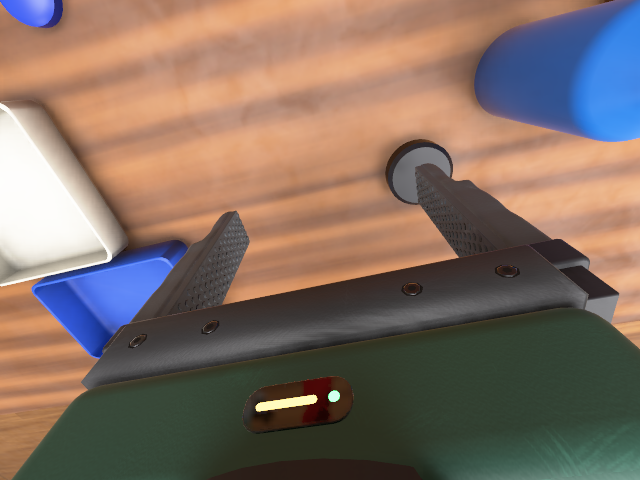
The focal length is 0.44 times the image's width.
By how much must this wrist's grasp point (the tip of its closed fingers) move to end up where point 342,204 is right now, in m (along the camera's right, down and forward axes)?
(0.015, -0.010, 0.072)

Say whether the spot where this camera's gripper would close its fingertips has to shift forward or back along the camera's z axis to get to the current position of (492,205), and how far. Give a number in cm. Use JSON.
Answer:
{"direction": "back", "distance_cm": 7.4}

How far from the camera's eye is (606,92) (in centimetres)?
11.7

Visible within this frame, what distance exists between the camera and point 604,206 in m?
0.253

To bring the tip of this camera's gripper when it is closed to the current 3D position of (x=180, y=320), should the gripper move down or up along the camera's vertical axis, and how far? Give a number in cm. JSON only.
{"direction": "down", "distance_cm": 4.3}

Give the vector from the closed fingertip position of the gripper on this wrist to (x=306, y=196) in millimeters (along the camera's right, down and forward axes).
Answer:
(-16, -17, 69)

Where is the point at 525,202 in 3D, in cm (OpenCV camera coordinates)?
(17.6, -3.2, 25.3)

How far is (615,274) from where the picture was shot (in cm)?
28.7

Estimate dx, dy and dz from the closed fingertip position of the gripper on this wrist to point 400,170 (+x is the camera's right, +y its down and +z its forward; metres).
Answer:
(0.057, -0.032, 0.041)

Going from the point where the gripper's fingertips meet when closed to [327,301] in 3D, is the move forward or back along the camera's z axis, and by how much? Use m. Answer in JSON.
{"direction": "back", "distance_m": 0.113}

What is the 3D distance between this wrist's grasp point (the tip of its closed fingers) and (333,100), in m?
0.088

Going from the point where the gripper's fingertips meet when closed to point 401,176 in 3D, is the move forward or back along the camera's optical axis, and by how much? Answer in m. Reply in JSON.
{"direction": "forward", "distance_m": 0.044}

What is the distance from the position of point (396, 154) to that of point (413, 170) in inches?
0.70

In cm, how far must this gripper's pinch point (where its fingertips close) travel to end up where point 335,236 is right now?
9.0

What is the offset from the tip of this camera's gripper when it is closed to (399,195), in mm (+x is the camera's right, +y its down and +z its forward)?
(59, -15, 51)

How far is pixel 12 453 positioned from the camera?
203.3cm

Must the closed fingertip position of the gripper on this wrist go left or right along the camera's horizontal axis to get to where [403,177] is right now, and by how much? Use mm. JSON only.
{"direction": "right", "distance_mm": 61}

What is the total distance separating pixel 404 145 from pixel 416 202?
46 millimetres

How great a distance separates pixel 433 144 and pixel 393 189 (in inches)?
1.69

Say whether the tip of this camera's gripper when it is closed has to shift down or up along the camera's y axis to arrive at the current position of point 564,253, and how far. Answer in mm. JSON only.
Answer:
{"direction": "down", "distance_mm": 24}
